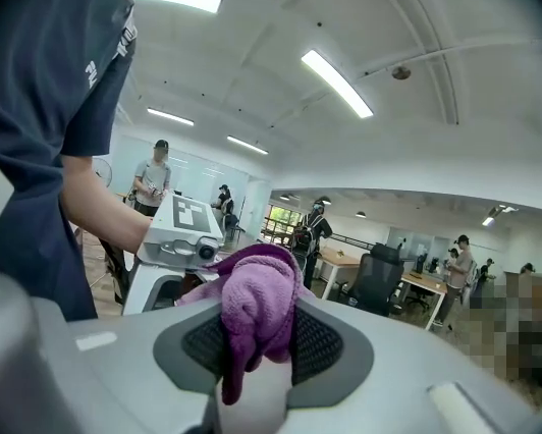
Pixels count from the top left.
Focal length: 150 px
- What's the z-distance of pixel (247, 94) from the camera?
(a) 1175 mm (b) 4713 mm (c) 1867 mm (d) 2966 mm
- (d)
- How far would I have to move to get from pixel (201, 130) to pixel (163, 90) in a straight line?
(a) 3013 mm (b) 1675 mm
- (b)
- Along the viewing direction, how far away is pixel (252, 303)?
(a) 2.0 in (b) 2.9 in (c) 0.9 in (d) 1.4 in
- (b)
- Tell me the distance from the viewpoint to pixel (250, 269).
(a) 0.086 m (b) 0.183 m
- (a)
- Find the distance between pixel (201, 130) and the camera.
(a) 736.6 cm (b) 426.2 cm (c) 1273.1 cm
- (b)
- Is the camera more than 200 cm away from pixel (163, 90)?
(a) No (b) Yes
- (b)
